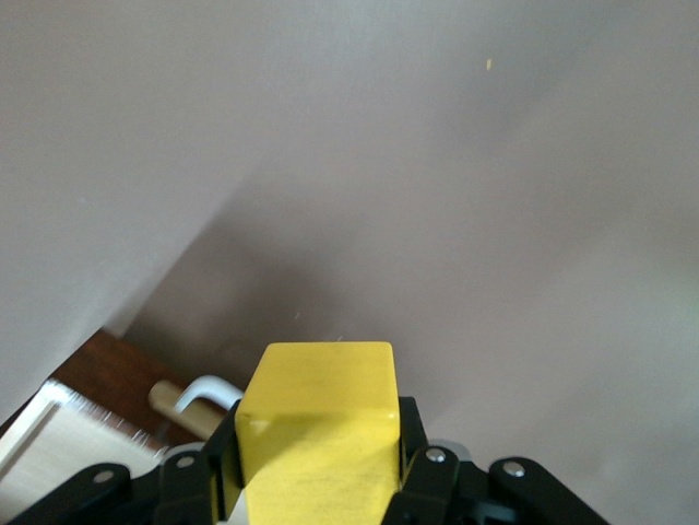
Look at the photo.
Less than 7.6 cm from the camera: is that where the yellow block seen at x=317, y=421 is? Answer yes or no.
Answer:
No
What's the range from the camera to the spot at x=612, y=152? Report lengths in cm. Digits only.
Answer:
42.9
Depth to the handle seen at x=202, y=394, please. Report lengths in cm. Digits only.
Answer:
31.3
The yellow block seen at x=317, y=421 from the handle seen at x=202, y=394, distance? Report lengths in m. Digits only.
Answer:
0.218
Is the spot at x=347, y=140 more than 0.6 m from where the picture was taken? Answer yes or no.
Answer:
No
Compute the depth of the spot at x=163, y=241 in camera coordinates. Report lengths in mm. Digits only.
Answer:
421
